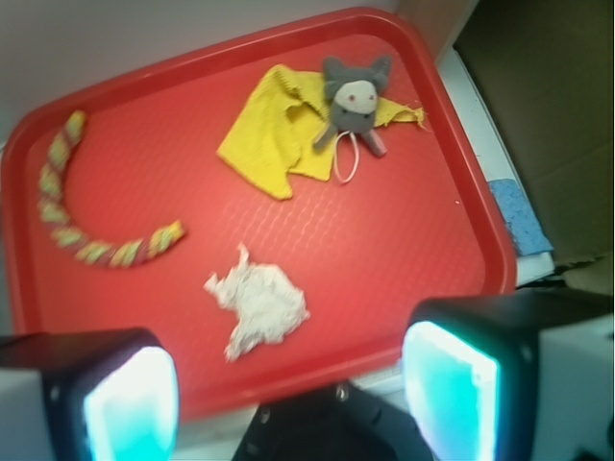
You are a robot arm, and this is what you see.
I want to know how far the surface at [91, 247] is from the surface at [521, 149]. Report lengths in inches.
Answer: about 14.9 in
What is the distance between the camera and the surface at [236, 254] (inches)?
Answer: about 10.3 in
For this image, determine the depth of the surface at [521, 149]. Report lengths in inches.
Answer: about 10.3 in
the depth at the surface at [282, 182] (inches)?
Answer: about 10.4 in
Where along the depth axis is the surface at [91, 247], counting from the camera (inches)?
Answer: about 10.3 in
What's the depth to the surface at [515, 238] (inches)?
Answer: about 9.9 in
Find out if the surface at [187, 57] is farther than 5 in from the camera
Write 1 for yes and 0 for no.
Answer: 1
